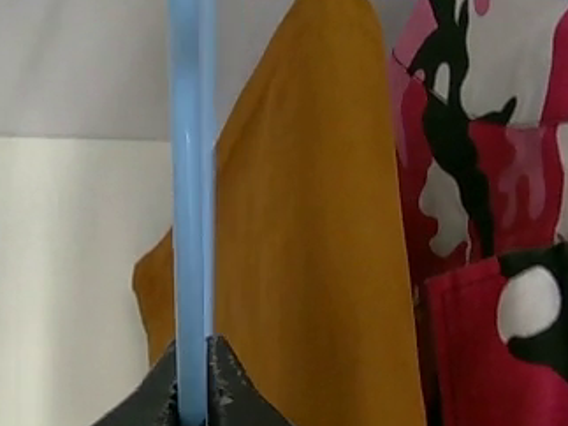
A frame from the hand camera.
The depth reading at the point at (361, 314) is 215 millimeters.
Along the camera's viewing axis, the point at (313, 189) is 242 millimeters out.
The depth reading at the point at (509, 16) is 329 millimeters.
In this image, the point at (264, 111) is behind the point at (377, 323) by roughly 66 millimeters.
